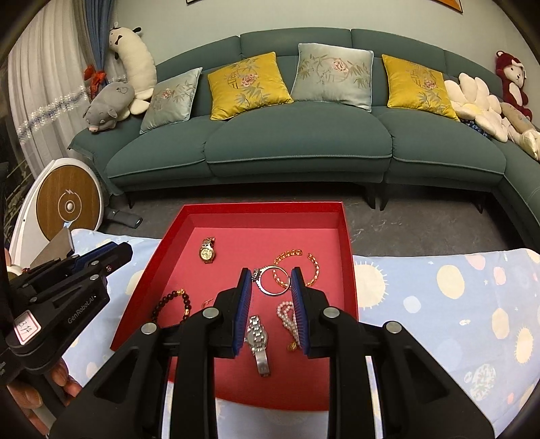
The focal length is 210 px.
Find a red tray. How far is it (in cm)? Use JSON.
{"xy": [252, 233], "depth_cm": 31.1}
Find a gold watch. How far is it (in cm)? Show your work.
Pixel: (207, 252)
Edges: (207, 237), (207, 263)
Apparent span = 263 - 237 = 26 px
Actual span ≈ 3.7 cm
Distance from the camera = focal length · actual span / apparent span = 210 · 3.7 / 26 = 29.9 cm
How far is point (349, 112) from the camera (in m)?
0.74
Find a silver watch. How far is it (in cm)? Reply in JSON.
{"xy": [255, 337], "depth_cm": 18.8}
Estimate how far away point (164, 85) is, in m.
1.01
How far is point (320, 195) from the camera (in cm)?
99.0
